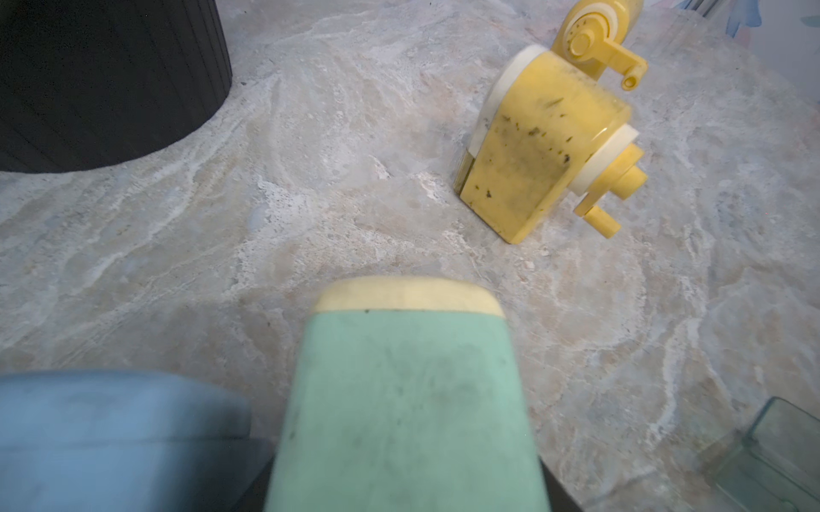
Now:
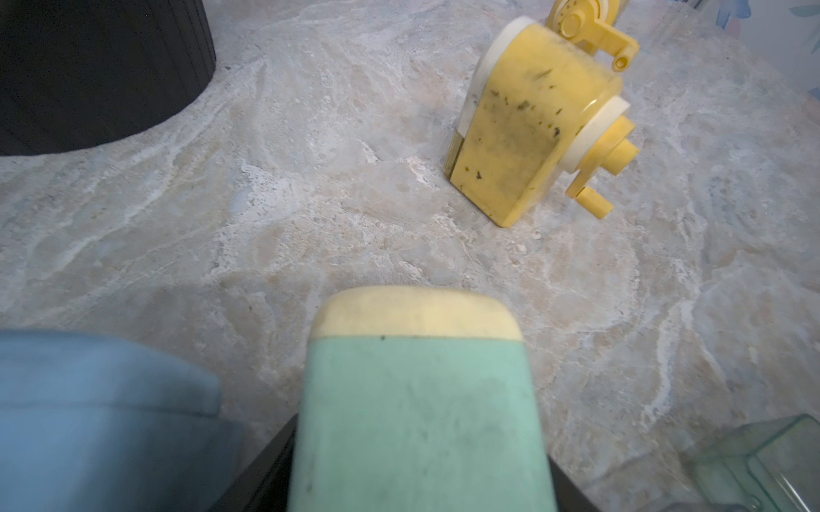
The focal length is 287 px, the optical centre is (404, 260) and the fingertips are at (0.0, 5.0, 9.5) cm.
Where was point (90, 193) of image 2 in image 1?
[115, 210]
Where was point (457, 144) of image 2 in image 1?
[468, 163]
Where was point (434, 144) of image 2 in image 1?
[443, 159]
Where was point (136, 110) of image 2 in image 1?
[157, 127]
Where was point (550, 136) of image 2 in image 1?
[560, 162]
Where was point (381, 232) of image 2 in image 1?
[393, 249]
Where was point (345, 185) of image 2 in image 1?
[358, 201]
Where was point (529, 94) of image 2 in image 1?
[540, 121]
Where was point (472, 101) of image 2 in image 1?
[483, 124]
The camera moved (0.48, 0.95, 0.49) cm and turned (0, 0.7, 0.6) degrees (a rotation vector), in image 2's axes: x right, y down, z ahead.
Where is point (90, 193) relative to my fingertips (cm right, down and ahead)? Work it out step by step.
Match in image 1: (115, 210)
Lens distortion: small
With the camera's turn undone = (115, 210) rotated by (0, -0.7, -0.6) degrees = (107, 212)
Parallax in y = 212 - 193 = 19 px
Pixels from centre = 212 - 260 = -48 px
Depth = (focal length * move down - pixels from centre * move ahead) / parallax = (287 * 0.95 - (-48) * 0.49) / 19 = (272.65 - (-23.52)) / 19 = 296.17 / 19 = 15.6 cm
Right of the camera: about -17.1 cm
Down from the camera: about -3.4 cm
Offset = (right, down, depth) - fingertips = (-17.1, -3.4, 15.6) - (0.0, 5.0, 9.5) = (-17.1, -8.4, 6.1) cm
Between the fingers? no
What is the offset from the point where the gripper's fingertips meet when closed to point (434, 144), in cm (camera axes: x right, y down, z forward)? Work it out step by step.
Match in image 1: (443, 159)
Lens distortion: small
With the camera's turn undone = (443, 159) rotated by (0, -0.7, -0.6) degrees = (438, 159)
Parallax in y = 159 - 144 = 15 px
Pixels from centre = 159 - 260 = -101 px
Depth = (focal length * move down - pixels from centre * move ahead) / parallax = (287 * 0.95 - (-101) * 0.49) / 15 = (272.65 - (-49.49)) / 15 = 322.14 / 15 = 21.5 cm
Right of the camera: about 2.2 cm
Down from the camera: about -8.2 cm
Offset = (right, down, depth) - fingertips = (2.2, -8.2, 21.5) - (0.0, 5.0, 9.5) = (2.2, -13.2, 12.0) cm
Between the fingers? no
